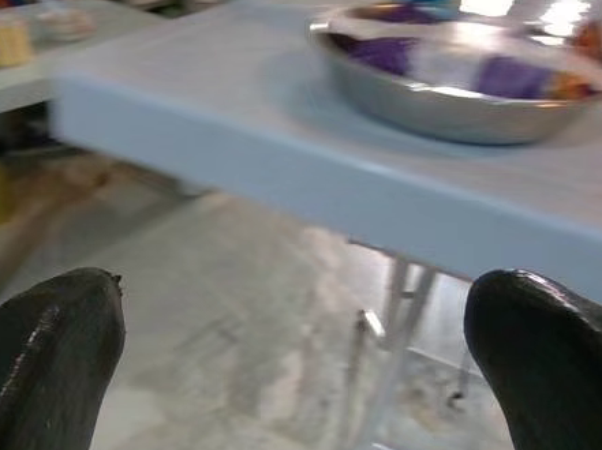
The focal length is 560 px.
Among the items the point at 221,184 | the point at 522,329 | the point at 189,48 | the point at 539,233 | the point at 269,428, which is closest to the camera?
the point at 522,329

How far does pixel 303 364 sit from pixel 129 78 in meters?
0.888

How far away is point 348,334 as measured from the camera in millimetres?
1208

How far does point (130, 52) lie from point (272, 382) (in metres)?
0.830

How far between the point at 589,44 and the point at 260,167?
0.650ft

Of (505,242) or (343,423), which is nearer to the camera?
(505,242)

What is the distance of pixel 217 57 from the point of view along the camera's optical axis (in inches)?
14.34

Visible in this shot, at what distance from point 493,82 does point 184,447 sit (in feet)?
2.772

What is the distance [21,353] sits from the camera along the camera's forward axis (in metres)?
0.063

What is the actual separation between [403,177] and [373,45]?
0.101m

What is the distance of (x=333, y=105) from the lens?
31.4cm

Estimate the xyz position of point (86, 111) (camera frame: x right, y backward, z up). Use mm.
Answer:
(-121, -312, 64)

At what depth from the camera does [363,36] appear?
0.327m

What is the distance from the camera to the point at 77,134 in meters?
0.319

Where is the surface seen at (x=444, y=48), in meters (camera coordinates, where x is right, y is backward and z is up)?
(0.074, -0.304, 0.092)

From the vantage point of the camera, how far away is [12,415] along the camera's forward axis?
57 millimetres

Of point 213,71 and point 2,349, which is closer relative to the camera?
point 2,349

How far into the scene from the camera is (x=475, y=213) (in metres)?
0.242

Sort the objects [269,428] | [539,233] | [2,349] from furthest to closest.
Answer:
[269,428], [539,233], [2,349]

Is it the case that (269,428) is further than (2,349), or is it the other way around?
(269,428)

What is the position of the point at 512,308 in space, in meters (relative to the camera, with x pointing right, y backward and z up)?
(0.033, -0.088, -0.013)

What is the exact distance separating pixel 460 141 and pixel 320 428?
32.51 inches

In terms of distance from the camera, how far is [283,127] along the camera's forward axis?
0.926 ft
